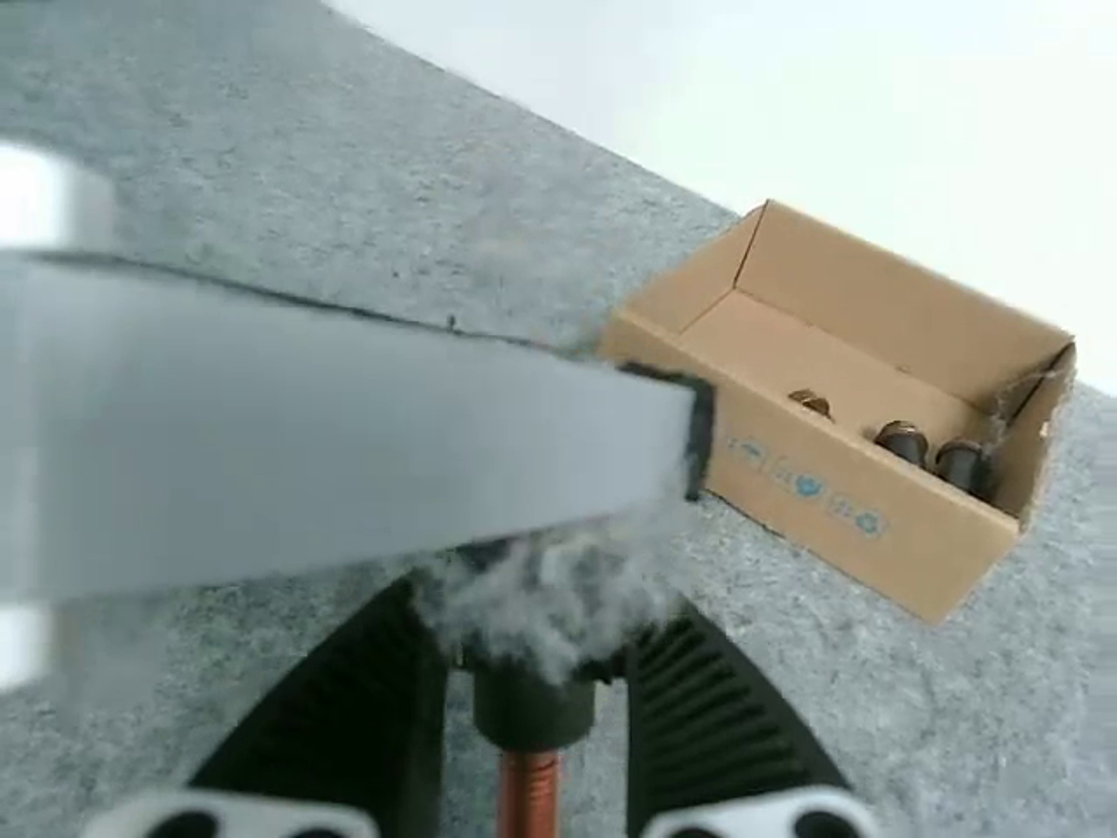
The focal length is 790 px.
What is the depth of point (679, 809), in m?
0.08
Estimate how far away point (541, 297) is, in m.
0.37
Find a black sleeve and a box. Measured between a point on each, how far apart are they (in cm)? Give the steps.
Black sleeve: pixel (526, 700), depth: about 11.0 cm
Box: pixel (821, 498), depth: about 26.7 cm
Difference in the image plane: about 9.0 cm
Depth difference = 26.7 - 11.0 = 15.7 cm
Distance = sqrt(difference in the image plane^2 + depth difference^2) = sqrt(9.0^2 + 15.7^2) = 18.1 cm
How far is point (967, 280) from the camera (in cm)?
42.5
